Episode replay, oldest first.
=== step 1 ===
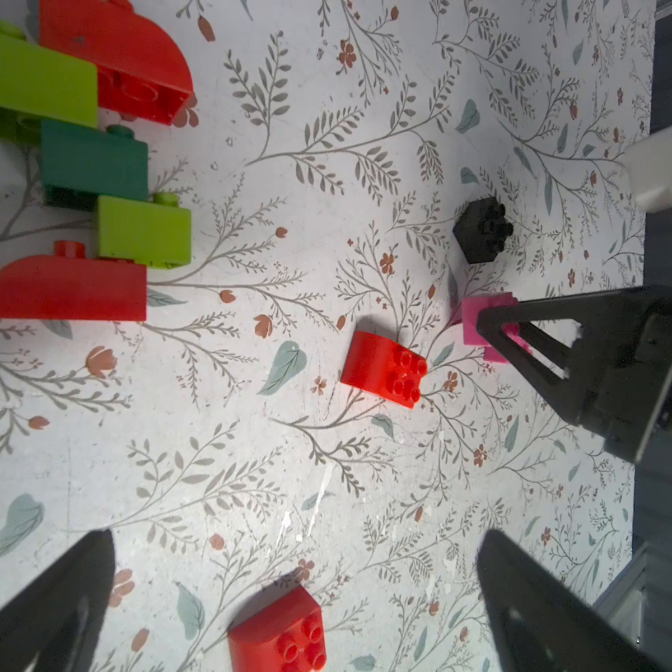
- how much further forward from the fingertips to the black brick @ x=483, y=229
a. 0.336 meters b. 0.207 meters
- b.
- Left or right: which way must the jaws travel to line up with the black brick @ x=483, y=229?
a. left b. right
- b.
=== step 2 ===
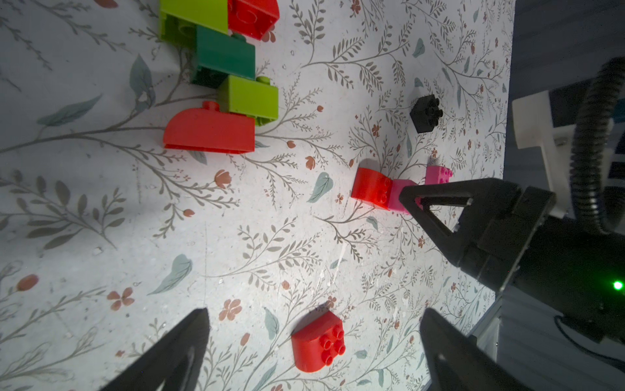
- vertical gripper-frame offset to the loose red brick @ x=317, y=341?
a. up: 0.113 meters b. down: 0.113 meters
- b.
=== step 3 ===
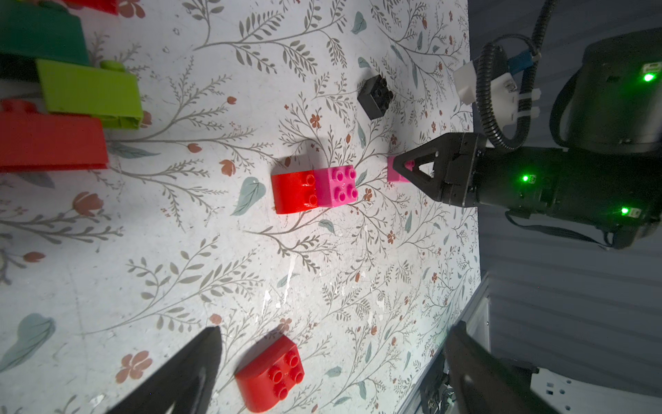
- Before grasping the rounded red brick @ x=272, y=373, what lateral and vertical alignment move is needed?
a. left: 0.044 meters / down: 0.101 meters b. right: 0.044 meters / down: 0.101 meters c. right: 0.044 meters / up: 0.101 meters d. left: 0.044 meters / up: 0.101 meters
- a.
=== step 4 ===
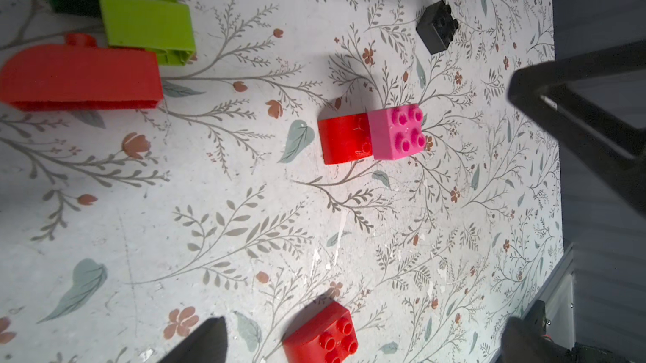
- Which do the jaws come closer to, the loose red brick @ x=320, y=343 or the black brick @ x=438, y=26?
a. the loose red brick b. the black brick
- a.
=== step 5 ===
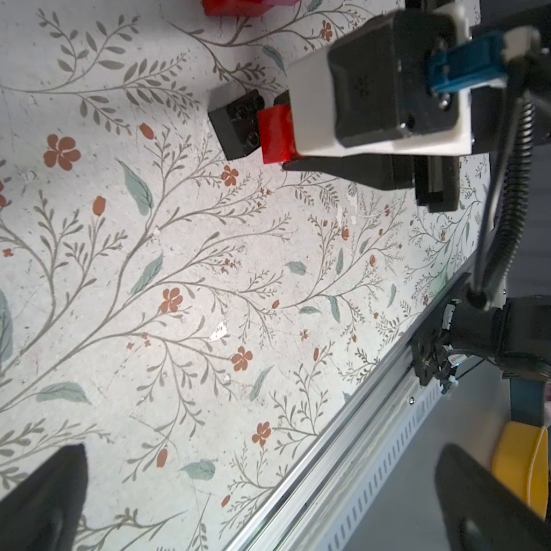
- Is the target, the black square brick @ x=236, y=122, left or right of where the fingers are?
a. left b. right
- a.
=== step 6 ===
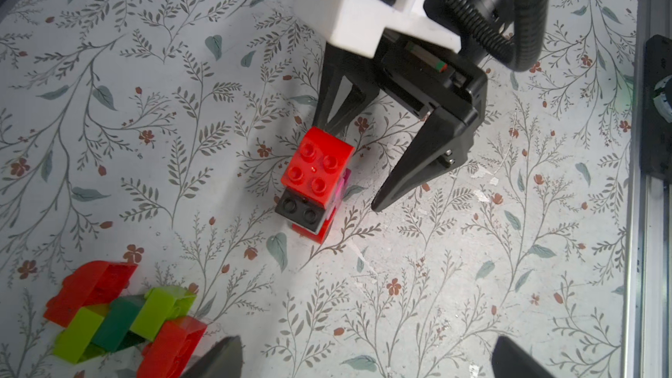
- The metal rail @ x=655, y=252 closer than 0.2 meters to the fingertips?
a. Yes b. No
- b.
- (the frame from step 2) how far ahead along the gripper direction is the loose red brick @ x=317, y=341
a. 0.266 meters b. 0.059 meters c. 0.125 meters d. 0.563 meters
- b.
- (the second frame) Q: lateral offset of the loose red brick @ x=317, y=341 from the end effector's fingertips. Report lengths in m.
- Right: 0.006 meters.
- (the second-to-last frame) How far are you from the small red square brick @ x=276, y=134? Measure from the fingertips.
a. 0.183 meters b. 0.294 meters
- a.
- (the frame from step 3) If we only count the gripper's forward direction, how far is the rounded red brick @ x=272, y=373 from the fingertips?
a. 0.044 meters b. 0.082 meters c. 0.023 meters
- a.
